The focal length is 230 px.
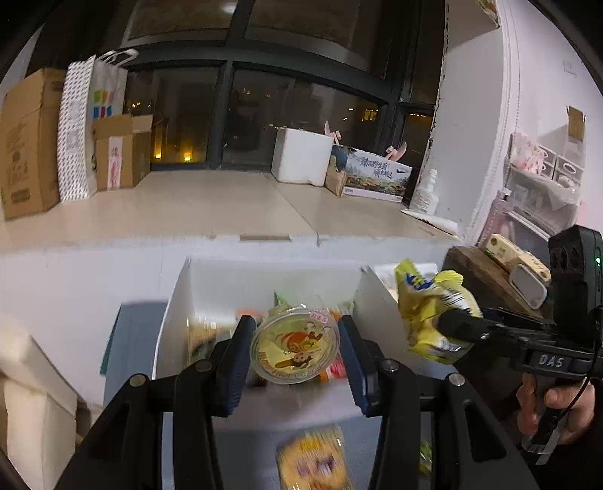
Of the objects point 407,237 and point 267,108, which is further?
point 267,108

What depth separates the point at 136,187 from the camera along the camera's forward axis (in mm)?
509

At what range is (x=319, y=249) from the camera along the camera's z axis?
432mm

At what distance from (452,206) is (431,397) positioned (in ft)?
2.598

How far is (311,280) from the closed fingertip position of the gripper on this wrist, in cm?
23.8

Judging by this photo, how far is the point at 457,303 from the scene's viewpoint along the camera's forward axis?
138 millimetres

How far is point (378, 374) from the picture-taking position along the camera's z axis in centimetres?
7.8

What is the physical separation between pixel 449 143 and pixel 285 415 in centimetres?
89.2

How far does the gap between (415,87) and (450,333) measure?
3.629 ft

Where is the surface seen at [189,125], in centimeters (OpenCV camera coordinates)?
(-38.6, -48.7, 66.0)

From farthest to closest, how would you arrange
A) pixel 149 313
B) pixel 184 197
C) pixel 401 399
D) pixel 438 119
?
pixel 438 119, pixel 184 197, pixel 149 313, pixel 401 399

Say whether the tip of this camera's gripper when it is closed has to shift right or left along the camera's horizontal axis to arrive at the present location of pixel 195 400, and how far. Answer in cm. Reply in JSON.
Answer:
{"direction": "left", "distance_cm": 3.3}

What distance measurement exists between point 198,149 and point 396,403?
896mm

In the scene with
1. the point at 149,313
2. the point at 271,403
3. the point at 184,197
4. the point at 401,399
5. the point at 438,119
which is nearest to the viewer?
the point at 401,399

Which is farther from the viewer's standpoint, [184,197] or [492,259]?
[492,259]

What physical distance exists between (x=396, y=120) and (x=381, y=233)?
70.8cm

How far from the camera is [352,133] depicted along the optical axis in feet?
2.864

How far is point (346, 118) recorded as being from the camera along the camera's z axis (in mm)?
826

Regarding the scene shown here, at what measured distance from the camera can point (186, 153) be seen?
2.349 feet

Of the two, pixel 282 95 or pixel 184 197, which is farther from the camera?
pixel 282 95

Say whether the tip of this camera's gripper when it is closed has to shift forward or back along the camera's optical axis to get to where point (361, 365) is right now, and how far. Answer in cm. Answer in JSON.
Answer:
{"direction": "back", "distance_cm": 4.8}

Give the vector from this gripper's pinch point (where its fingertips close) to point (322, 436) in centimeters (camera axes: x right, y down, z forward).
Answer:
(3.0, 17.3, 8.6)

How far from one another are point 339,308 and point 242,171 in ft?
2.097

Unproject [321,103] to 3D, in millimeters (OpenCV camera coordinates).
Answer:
(95, -629, 763)

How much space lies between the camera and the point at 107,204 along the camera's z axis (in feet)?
1.294

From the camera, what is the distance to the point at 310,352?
11.4 cm

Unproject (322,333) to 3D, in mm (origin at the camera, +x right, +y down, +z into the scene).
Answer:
(13, 37, 116)
